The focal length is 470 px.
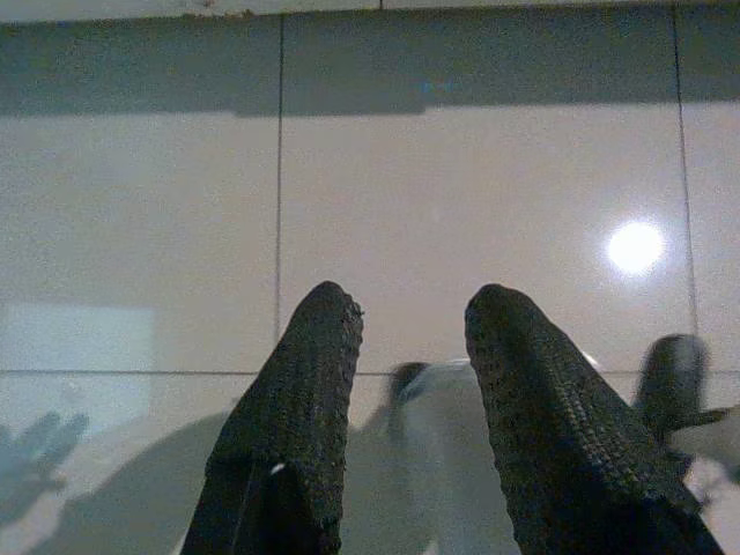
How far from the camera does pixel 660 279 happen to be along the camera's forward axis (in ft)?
2.046

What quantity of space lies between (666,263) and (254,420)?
69.6 centimetres

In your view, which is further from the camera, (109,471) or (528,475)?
(109,471)

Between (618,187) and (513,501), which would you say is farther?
(618,187)

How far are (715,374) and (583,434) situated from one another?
701 millimetres

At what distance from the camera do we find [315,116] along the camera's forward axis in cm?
64.6

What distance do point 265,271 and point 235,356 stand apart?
12.1 centimetres

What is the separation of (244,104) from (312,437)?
0.669 metres

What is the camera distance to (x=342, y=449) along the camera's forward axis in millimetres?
72

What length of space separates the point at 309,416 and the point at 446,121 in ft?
2.067

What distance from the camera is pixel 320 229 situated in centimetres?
63.4

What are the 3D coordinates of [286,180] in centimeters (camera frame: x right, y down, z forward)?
(-12.2, -13.5, 64.1)

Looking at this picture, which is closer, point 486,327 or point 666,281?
point 486,327

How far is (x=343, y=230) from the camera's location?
2.074 ft

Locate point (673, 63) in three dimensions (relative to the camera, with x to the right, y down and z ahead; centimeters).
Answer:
(41.4, -30.1, 64.4)

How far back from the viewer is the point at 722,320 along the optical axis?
0.617m

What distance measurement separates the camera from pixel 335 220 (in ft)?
2.081

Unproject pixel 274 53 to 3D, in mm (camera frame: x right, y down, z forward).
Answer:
(-141, -317, 653)

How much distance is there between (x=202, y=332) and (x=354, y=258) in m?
0.227

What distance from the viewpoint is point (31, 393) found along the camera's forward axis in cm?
63.6

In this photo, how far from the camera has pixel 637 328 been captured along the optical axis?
2.029ft
